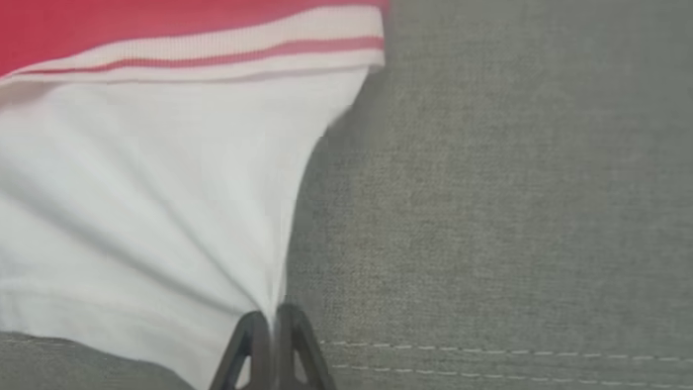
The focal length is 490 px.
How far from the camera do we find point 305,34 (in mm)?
150

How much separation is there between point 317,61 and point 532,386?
105 mm

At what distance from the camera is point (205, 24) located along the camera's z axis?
153 millimetres

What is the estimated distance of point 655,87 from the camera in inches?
5.85

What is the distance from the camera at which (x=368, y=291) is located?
134mm

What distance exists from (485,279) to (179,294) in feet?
0.267

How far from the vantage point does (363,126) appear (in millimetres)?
144

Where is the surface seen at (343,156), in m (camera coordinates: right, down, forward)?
(-0.001, -0.010, 0.143)

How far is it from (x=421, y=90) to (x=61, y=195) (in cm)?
10.5

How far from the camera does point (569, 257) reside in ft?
0.434

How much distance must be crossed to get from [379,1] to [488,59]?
0.035 metres

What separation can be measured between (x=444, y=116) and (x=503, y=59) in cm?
2.3

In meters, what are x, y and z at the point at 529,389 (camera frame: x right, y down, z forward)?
(0.047, 0.050, 0.128)

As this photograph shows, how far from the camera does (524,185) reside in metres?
0.138

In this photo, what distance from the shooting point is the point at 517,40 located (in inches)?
5.94

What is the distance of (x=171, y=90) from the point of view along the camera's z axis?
143mm

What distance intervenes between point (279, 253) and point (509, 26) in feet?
0.298

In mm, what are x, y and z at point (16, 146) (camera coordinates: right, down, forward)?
(-96, -15, 132)
